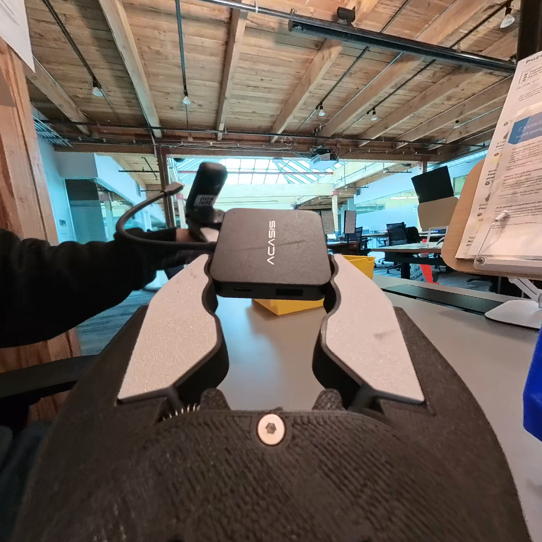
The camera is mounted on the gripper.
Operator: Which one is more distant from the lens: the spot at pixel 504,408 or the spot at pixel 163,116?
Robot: the spot at pixel 163,116
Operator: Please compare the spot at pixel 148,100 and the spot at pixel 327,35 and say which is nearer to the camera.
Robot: the spot at pixel 327,35
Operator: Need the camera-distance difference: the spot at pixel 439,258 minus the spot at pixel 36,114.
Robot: roughly -1.82 meters
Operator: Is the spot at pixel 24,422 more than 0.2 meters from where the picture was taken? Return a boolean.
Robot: true
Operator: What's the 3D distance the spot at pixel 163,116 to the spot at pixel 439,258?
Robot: roughly 5.14 meters
